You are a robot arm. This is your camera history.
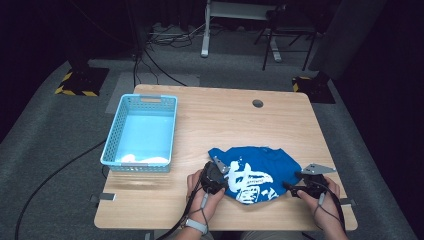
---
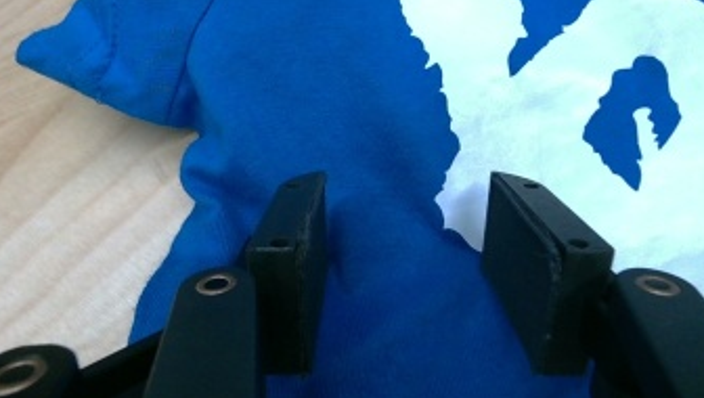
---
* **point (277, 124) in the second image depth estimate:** 4.3 inches.
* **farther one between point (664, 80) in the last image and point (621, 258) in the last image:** Point (664, 80) in the last image.
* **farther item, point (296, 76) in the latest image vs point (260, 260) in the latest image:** Point (296, 76) in the latest image.
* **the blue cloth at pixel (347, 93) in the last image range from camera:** 4.5 inches.
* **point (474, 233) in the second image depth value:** 4.0 inches.
